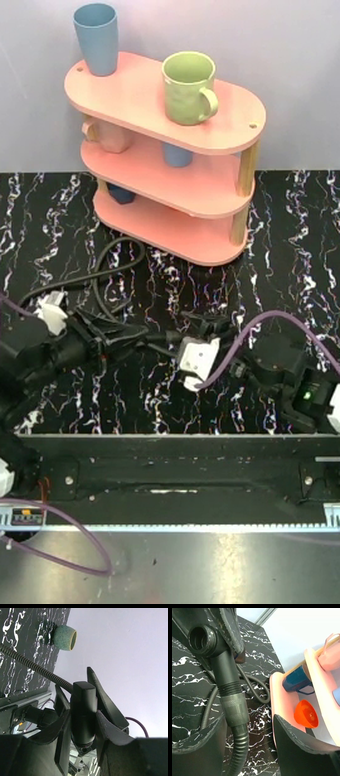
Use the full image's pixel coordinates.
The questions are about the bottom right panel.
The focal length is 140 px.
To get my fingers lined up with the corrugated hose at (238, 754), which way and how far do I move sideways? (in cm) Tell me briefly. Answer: Maybe 0.8 cm to the left.
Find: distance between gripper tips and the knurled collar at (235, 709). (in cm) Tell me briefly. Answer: Approximately 3.7 cm.
